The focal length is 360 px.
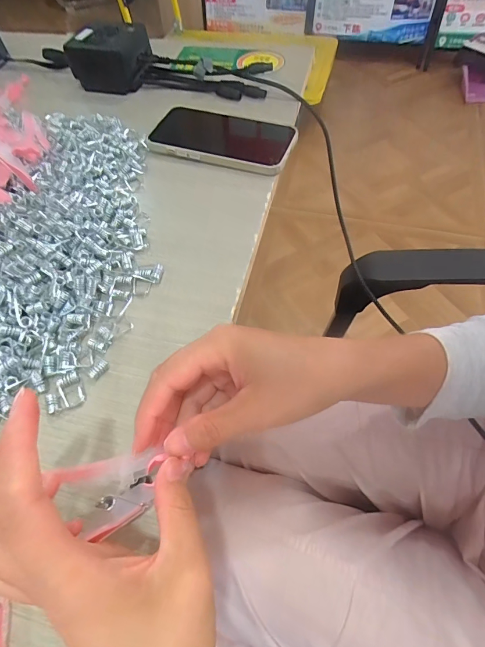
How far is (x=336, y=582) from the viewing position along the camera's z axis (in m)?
0.245

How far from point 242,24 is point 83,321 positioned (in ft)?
8.165

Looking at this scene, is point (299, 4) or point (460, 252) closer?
point (460, 252)

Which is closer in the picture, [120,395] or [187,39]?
[120,395]

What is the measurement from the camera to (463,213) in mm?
1317

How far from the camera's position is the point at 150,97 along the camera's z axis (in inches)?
17.50

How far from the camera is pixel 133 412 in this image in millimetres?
236

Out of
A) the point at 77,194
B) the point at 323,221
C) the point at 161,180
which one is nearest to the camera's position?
the point at 77,194

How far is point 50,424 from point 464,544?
0.375 meters

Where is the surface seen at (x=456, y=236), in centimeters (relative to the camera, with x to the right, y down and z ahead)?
(73.3, -29.8, 124.2)

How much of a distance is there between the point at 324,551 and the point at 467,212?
4.686 feet

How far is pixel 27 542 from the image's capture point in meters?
0.124

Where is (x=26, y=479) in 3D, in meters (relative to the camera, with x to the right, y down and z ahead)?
(-0.077, 0.055, 0.129)

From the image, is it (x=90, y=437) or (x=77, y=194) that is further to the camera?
(x=77, y=194)

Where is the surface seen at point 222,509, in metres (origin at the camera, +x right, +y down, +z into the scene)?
(-0.014, 0.129, 0.251)

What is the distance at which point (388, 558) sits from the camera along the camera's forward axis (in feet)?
0.907

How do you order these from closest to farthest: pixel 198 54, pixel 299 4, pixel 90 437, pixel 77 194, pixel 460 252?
pixel 90 437, pixel 77 194, pixel 460 252, pixel 198 54, pixel 299 4

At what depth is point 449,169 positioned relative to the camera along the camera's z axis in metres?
1.433

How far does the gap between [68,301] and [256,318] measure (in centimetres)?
80.8

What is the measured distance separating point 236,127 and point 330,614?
1.435 feet

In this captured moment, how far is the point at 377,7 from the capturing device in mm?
1851

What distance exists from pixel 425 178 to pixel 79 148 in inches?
56.33

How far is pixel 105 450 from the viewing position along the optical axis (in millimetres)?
224
